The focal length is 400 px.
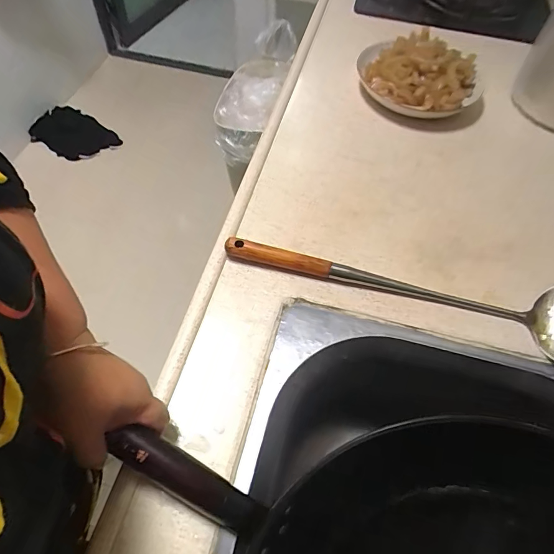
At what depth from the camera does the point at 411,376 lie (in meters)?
0.431

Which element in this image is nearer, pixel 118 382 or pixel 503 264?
pixel 118 382

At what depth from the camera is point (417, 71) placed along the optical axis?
0.660 meters

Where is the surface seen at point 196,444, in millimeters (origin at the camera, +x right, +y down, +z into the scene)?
(-71, 149, 353)

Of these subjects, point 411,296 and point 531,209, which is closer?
point 411,296

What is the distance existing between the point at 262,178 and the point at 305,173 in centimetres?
6.2

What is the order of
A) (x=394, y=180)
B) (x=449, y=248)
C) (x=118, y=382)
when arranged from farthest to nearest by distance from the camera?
(x=394, y=180), (x=449, y=248), (x=118, y=382)

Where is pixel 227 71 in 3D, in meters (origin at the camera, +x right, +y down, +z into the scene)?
(-0.288, -1.195, 2.322)

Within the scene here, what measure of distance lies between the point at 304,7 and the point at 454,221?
1.685m

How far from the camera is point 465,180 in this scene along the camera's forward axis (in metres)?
0.532

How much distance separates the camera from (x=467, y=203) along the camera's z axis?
50.8 centimetres

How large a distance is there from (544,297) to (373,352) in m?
0.201

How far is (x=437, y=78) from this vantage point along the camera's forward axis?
0.652 metres

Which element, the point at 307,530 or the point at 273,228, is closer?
the point at 307,530

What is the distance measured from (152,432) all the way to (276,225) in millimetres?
281

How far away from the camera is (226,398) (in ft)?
1.232

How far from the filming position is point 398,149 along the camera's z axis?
596 mm

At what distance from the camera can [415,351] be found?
42.9 cm

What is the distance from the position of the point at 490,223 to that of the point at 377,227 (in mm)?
144

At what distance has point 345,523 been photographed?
0.410m

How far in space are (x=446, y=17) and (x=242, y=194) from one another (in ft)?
2.812

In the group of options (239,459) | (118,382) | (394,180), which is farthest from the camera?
(394,180)

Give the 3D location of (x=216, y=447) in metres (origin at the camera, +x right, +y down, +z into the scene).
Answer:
(-0.053, 0.152, 0.354)
